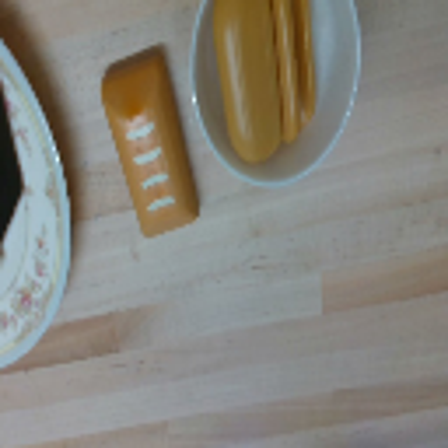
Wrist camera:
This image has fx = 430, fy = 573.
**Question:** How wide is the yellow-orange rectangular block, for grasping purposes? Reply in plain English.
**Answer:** The yellow-orange rectangular block: about 4.5 cm.

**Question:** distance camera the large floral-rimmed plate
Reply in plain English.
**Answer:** Depth: 34.6 cm.

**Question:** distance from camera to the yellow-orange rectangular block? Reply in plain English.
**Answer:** Somewhere near 31.5 cm.

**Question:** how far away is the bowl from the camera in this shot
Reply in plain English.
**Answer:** Its depth is about 30.6 cm.

